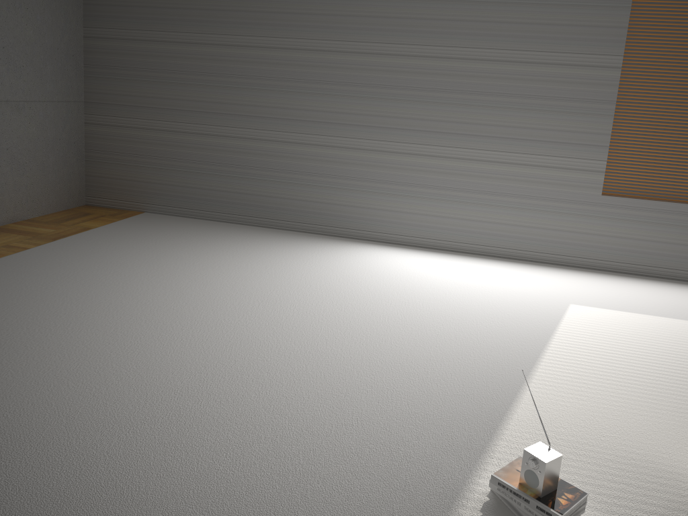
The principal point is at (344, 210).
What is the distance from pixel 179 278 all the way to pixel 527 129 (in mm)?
3153

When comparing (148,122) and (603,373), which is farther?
(148,122)

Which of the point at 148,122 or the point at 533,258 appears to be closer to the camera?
the point at 533,258

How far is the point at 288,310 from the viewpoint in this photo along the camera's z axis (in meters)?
3.76

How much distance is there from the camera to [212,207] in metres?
6.01

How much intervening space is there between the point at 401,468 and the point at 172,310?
1.91 m

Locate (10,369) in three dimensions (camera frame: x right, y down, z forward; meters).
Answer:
(-1.55, 0.74, 2.76)

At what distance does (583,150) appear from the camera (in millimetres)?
5086

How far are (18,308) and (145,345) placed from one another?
3.07 ft

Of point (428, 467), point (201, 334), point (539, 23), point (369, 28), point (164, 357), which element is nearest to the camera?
point (428, 467)

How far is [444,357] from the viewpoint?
3.23 metres

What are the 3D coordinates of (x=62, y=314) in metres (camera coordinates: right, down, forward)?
(-1.62, 0.60, 3.43)

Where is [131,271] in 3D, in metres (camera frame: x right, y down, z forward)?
(-1.53, 0.44, 4.27)

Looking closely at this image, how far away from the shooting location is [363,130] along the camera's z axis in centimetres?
551

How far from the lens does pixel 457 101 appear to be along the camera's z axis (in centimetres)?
526

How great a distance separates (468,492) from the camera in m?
2.12

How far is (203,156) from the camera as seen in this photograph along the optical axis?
5.94 m

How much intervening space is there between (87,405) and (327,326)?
143 cm

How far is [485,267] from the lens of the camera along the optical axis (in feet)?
16.6

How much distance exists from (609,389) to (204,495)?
81.3 inches

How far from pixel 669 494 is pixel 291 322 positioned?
2.07 meters

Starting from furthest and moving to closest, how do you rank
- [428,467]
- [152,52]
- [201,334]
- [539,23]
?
1. [152,52]
2. [539,23]
3. [201,334]
4. [428,467]

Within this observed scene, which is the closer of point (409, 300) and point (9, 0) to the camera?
point (409, 300)
